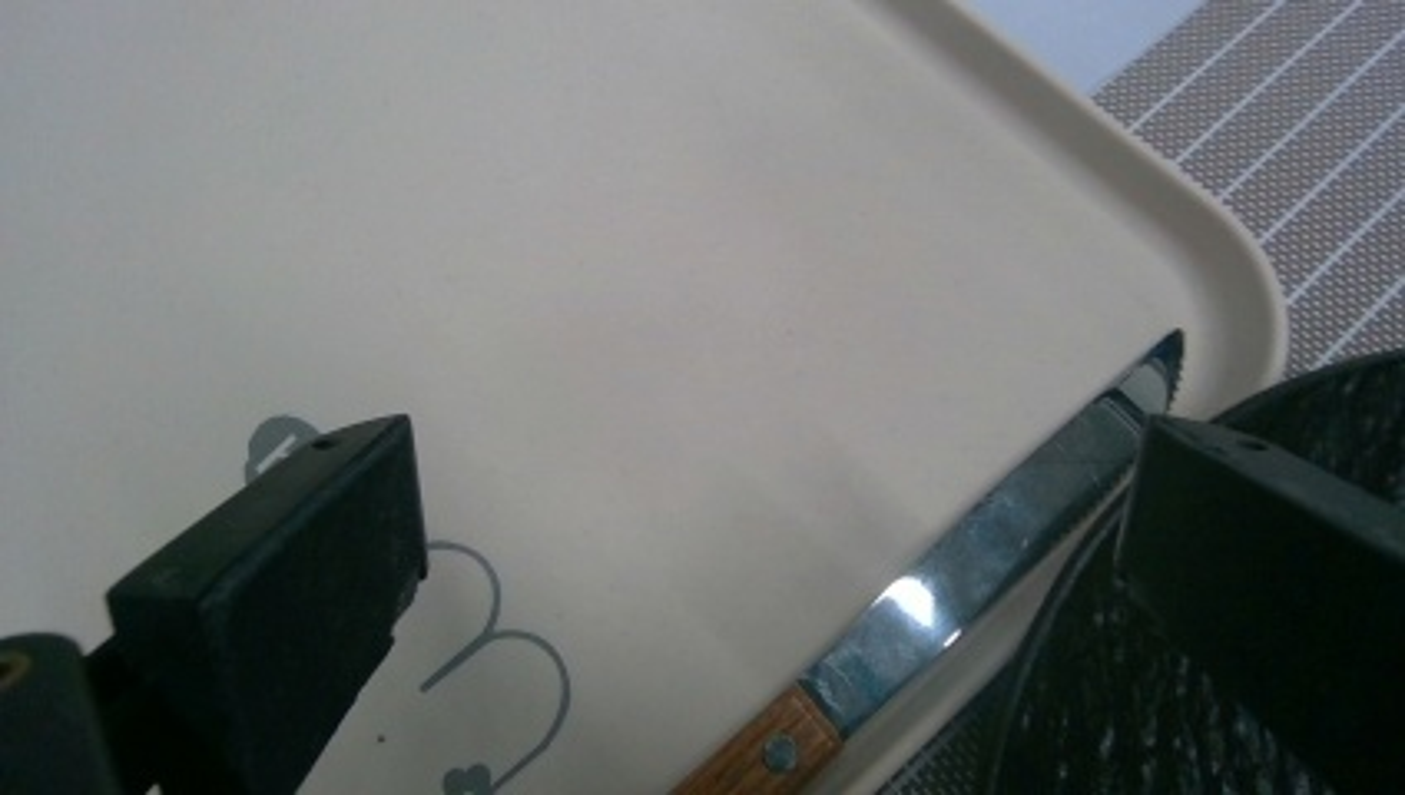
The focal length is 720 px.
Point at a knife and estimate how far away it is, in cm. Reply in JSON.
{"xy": [982, 554], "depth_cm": 13.9}
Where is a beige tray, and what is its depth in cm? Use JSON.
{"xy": [733, 253], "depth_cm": 16.2}
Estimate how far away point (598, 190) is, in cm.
16.8
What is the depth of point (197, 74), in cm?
18.2
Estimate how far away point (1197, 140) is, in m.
0.168
